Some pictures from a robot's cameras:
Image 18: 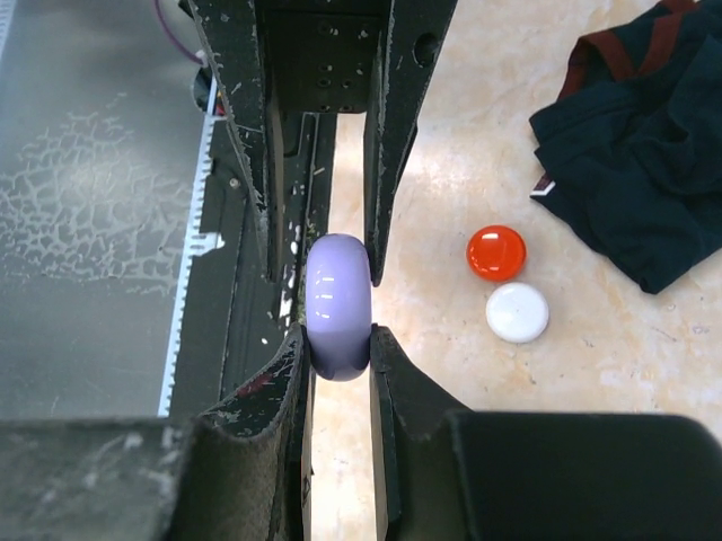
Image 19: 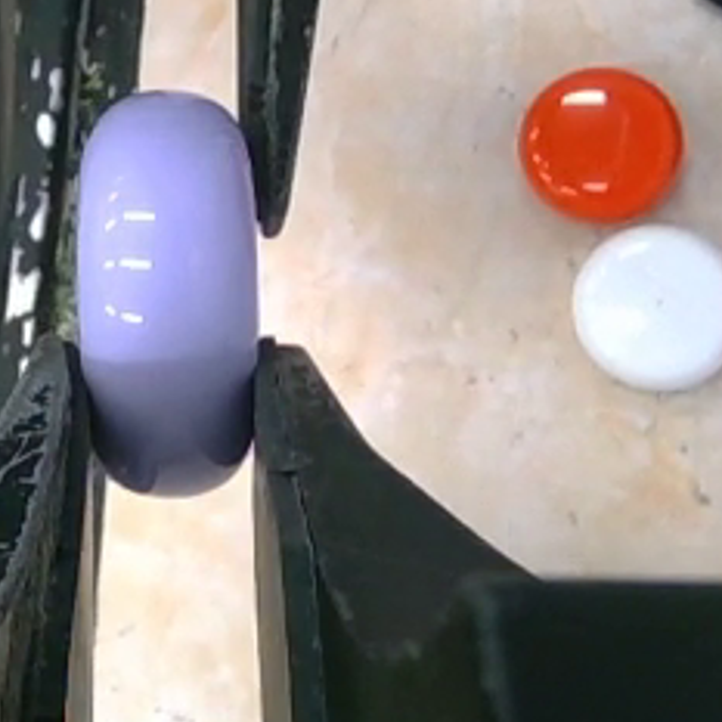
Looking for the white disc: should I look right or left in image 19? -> Right
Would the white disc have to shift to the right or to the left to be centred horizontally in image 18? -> Left
